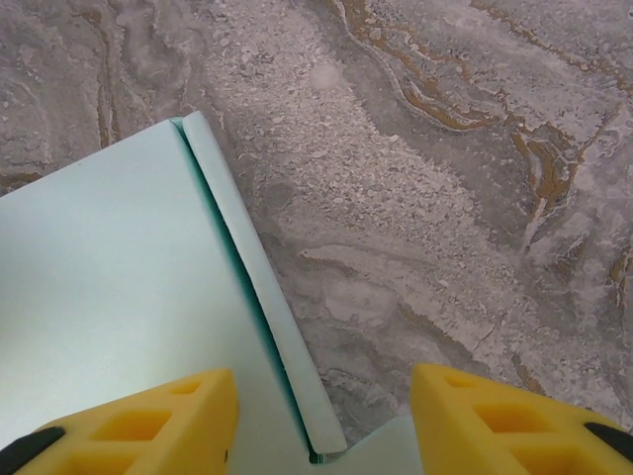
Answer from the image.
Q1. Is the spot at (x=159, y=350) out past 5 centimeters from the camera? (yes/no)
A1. Yes

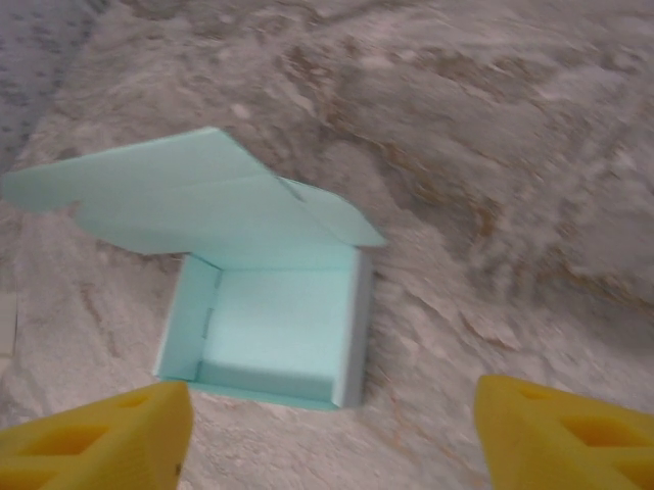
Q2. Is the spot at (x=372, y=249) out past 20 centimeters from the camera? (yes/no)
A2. Yes

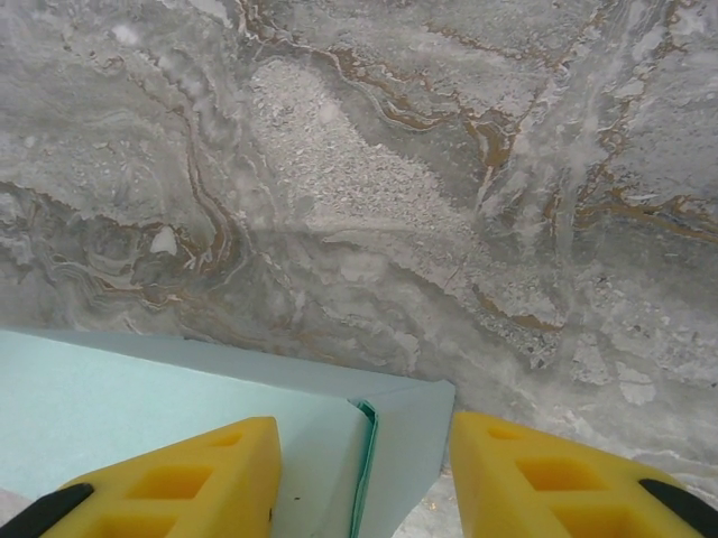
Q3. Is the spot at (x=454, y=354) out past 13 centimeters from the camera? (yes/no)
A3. Yes

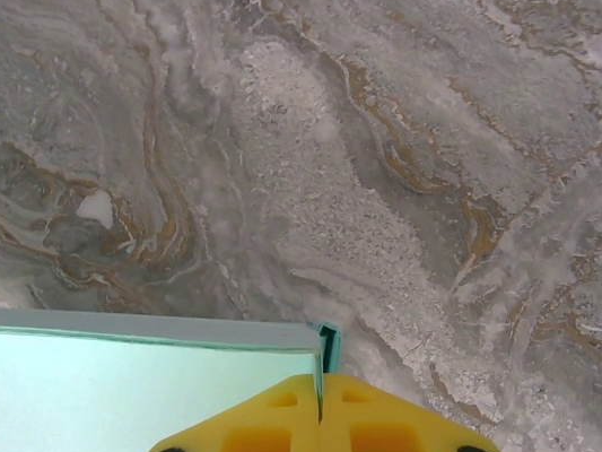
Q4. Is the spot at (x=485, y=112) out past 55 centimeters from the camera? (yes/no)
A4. No

